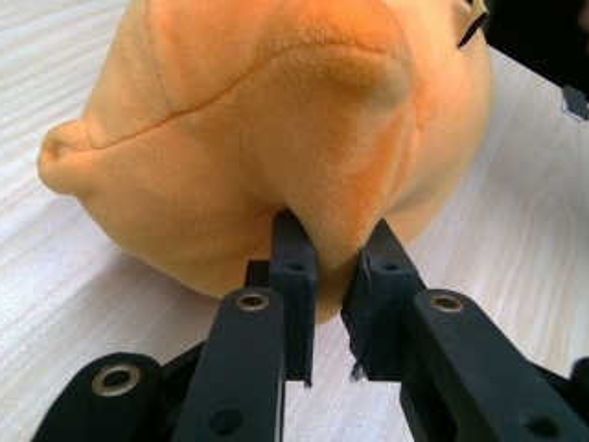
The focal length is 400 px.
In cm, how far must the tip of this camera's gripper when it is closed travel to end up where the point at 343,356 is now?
6.6

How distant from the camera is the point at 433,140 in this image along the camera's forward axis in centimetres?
10.9

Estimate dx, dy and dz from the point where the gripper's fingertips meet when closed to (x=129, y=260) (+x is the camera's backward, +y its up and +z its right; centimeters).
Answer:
(-4.3, -0.8, -7.3)

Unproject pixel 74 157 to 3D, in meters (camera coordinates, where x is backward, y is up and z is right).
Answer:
(-0.098, 0.016, -0.055)

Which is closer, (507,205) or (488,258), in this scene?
(488,258)

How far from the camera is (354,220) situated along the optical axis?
0.086 meters

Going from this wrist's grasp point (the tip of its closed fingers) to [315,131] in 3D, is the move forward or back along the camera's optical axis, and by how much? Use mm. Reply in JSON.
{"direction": "back", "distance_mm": 21}

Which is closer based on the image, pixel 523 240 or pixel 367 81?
pixel 367 81

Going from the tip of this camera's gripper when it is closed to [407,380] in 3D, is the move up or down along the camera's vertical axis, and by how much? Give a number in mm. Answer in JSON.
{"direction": "down", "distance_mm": 23}

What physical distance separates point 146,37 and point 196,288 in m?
0.074

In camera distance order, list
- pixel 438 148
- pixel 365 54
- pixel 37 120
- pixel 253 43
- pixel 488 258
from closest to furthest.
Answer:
pixel 365 54 → pixel 253 43 → pixel 438 148 → pixel 37 120 → pixel 488 258

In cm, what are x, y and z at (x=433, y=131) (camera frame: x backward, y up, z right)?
(-10.9, 2.4, 3.8)

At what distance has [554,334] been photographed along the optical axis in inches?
7.79

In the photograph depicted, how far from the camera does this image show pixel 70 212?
161 millimetres

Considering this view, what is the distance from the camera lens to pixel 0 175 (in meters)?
0.161

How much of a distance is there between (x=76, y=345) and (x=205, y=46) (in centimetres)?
10.6

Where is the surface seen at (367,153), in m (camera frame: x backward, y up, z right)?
(-0.081, 0.014, 0.015)

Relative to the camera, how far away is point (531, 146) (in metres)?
0.296

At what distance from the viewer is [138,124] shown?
0.354 ft

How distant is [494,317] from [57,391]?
7.25 inches

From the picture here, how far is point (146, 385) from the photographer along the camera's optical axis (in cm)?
5.6

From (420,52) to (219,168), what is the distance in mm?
60

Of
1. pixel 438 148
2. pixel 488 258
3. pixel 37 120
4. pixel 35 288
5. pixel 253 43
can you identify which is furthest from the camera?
pixel 488 258

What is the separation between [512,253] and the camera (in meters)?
0.223

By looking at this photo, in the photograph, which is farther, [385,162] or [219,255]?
[219,255]

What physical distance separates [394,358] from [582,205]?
26.2cm

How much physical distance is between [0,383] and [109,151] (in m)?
0.086
